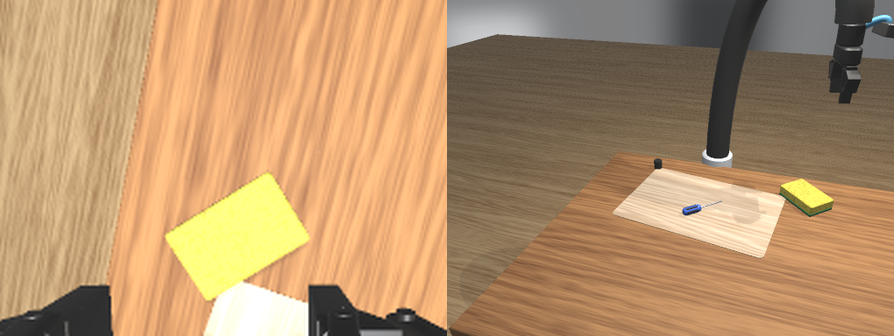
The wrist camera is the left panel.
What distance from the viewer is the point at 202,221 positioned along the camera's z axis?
38.1cm

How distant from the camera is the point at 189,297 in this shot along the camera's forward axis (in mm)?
413

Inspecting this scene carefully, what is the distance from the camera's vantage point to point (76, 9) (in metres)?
1.07

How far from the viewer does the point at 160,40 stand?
409 millimetres

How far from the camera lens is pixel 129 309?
420mm

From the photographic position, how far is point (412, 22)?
1.258 ft

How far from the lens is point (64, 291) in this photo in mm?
1093
